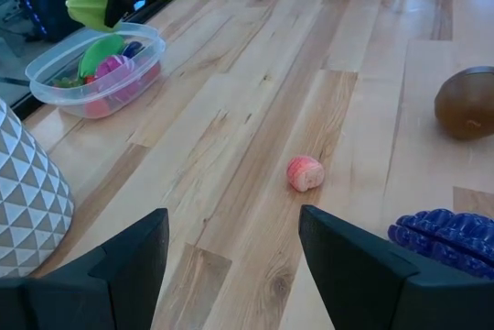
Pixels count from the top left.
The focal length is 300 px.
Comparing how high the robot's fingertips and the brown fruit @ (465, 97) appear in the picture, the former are lower.
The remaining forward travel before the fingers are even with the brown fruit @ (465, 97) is 5.2in.
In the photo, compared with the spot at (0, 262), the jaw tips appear higher.
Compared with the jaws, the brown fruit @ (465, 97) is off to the right.
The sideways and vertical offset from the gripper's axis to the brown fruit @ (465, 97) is 7.4in to the right and 1.2in up.
